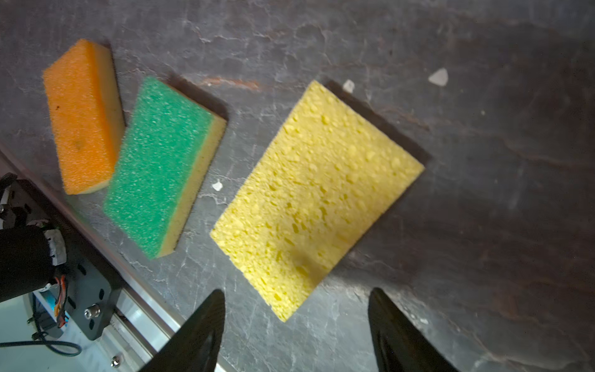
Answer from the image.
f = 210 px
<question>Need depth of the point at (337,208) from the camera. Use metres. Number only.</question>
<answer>0.123</answer>
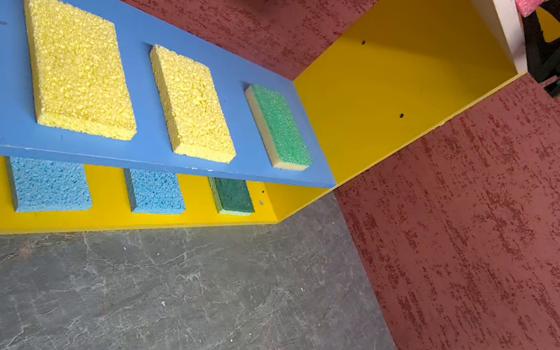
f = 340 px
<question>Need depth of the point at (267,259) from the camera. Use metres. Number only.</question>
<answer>0.582</answer>
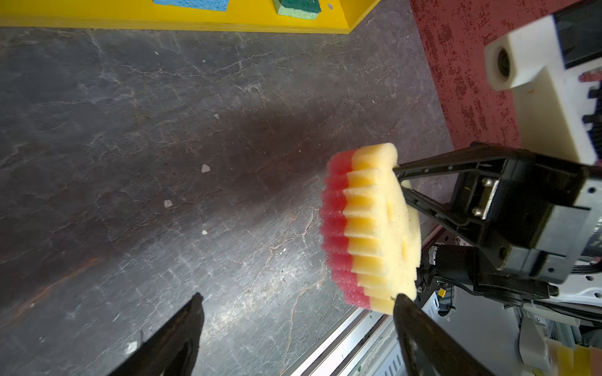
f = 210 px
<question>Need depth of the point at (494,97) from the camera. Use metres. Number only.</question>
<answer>0.514</answer>
